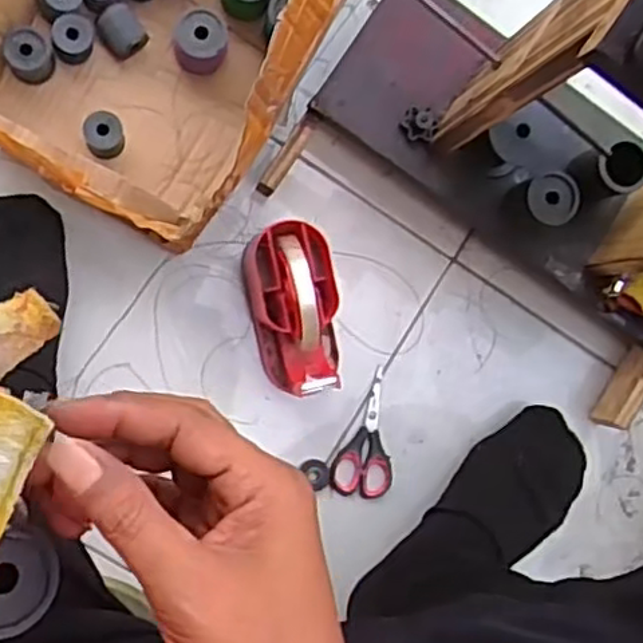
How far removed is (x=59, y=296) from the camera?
0.703 m

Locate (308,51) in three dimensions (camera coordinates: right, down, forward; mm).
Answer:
(-10, -215, 655)

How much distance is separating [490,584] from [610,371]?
9.81 inches

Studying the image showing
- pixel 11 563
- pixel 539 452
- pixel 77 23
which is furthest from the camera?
pixel 539 452

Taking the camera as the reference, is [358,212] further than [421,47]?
Yes

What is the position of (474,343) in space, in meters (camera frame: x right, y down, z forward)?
(0.146, 0.021, 0.793)

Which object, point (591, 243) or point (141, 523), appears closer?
point (141, 523)

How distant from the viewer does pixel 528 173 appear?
0.718 m

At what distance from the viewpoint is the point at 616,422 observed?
2.529 ft

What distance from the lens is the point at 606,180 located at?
2.226ft

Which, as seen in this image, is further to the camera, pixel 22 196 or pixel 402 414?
pixel 402 414

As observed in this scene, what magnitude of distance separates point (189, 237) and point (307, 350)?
148 millimetres

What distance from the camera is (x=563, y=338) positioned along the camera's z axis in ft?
2.654

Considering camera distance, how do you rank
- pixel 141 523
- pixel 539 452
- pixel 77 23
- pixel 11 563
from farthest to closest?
pixel 539 452 > pixel 77 23 > pixel 11 563 > pixel 141 523

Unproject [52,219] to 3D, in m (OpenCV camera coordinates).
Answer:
(-0.233, -0.089, 0.707)

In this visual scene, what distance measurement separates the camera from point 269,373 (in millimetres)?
748

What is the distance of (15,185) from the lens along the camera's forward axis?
714 millimetres

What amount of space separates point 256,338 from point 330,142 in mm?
195

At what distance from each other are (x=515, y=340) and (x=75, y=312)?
41.0cm

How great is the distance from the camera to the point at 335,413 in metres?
0.764

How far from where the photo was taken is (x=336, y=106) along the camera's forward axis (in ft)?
2.299

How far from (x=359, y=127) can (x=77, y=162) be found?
23.9cm

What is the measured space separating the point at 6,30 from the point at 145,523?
54.0cm
